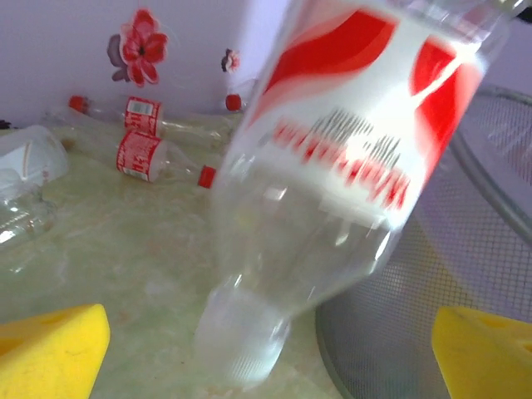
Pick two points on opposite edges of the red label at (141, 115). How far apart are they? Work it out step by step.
True size ≈ 4.8 cm
Edge pixels: (125, 112), (158, 119)
Apparent size = √((158 - 125)² + (119 - 112)²) = 34 px
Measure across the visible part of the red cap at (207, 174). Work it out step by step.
True size ≈ 2.9 cm
Edge pixels: (203, 187), (210, 167)
Apparent size = √((210 - 203)² + (187 - 167)²) = 21 px
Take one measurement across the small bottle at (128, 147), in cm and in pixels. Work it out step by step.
True size ≈ 6.0 cm
Edge pixels: (120, 171), (135, 129)
Apparent size = √((135 - 120)² + (171 - 129)²) = 45 px
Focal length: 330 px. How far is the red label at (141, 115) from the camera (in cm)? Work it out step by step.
Depth = focal length × true size / apparent size = 330 × 4.8 / 34 = 46.6 cm
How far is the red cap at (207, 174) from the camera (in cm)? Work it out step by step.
Depth = focal length × true size / apparent size = 330 × 2.9 / 21 = 45.6 cm
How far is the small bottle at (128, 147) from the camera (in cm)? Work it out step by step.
Depth = focal length × true size / apparent size = 330 × 6.0 / 45 = 44.0 cm
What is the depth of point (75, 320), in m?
0.080
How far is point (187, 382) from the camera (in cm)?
31.8
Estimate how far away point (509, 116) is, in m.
0.305
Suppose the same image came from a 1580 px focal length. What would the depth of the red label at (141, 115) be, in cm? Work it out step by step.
Depth = focal length × true size / apparent size = 1580 × 4.8 / 34 = 223.1 cm
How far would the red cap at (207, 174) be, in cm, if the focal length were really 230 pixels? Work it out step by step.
Depth = focal length × true size / apparent size = 230 × 2.9 / 21 = 31.8 cm
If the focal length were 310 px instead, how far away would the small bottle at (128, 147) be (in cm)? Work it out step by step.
Depth = focal length × true size / apparent size = 310 × 6.0 / 45 = 41.3 cm
